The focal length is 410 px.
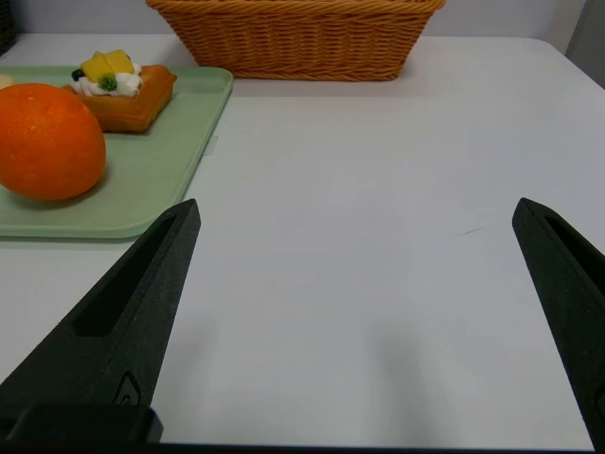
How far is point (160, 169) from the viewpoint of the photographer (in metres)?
0.327

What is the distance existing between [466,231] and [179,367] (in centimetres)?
19.1

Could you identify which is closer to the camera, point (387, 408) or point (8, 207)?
point (387, 408)

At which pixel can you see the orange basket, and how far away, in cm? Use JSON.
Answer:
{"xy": [297, 38], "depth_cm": 41.1}

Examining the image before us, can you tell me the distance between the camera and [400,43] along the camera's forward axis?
0.405m

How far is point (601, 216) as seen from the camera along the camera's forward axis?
273mm

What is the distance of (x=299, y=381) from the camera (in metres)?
0.191

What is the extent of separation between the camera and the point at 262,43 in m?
0.420

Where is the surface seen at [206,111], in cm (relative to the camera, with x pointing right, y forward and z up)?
(-9.2, 39.7, 11.0)

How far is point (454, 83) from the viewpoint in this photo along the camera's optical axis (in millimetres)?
443

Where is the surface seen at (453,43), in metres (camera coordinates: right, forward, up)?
(0.203, 0.539, 0.245)

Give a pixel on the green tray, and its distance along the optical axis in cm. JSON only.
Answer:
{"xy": [165, 170], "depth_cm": 32.5}

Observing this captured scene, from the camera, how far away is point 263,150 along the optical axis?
347 mm

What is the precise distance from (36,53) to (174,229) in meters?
0.570

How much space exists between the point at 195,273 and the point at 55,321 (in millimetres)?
76

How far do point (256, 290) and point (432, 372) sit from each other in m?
0.103

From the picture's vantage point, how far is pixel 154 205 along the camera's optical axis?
293 mm

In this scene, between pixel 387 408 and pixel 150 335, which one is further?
pixel 387 408

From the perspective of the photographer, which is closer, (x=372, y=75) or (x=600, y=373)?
(x=600, y=373)
